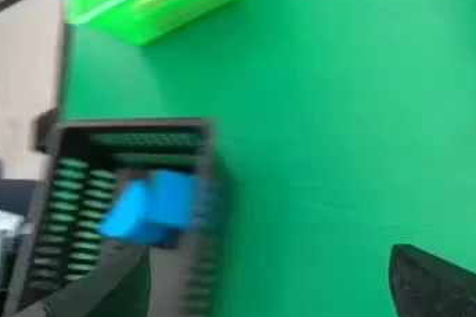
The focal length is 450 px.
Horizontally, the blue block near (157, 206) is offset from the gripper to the left.
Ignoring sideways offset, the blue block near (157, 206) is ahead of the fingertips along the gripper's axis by 0.135 m.
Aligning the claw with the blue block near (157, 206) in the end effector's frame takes 0.049 m left and 0.043 m down.
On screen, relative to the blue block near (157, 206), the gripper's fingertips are lower.
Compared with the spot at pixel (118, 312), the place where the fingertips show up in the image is higher.
